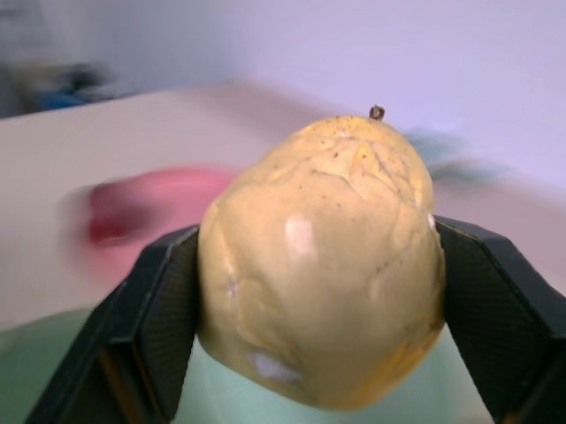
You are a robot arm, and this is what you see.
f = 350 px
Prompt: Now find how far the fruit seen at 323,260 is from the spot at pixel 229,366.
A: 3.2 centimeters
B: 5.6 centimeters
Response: A

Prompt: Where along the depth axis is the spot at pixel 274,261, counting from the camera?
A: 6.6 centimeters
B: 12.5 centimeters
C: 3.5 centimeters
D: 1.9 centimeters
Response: A

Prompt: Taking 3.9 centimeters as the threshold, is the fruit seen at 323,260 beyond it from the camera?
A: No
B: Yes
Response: B

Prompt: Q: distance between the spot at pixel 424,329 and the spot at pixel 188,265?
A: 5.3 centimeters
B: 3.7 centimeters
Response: A

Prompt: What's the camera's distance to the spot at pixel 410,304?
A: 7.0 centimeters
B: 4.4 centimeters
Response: A

